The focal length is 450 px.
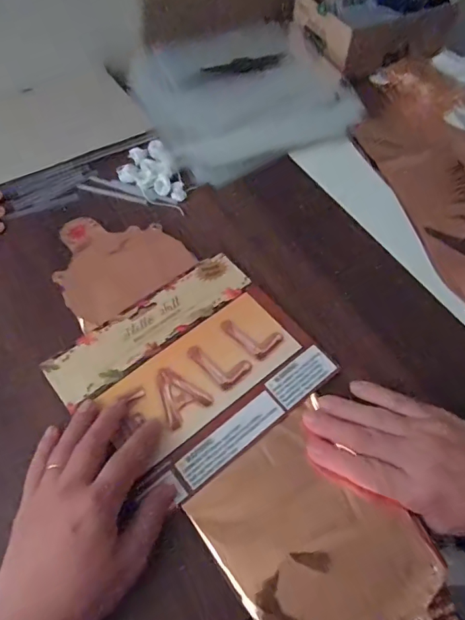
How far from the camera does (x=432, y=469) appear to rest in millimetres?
305

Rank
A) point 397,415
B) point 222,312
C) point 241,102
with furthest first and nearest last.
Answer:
point 241,102 > point 222,312 > point 397,415

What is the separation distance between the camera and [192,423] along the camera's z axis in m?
0.352

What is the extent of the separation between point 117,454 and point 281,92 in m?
0.472

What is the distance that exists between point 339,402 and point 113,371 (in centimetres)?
18.4

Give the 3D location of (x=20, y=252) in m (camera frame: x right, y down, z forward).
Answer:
(-0.205, -0.056, 0.437)

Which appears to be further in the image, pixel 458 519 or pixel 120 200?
pixel 120 200

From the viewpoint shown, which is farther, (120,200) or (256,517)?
(120,200)

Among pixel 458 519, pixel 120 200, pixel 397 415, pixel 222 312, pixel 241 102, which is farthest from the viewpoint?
pixel 241 102

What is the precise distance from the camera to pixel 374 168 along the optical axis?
1.690ft

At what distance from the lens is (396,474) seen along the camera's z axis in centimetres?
31.0

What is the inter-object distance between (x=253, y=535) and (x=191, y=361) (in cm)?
14.0

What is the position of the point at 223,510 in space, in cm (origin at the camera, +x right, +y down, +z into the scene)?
(-0.6, 14.4, 32.3)

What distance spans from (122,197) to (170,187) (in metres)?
0.052

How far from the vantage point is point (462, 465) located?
30.8 cm

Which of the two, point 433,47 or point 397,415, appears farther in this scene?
point 433,47

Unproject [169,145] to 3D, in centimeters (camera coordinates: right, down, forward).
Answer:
(-7.2, -18.8, 51.7)

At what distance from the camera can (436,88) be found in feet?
1.925

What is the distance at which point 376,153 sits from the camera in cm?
52.9

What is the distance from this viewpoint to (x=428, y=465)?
1.005 ft

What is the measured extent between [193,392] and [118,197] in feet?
0.785

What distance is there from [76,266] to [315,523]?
0.304 meters

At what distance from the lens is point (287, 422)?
0.354 m
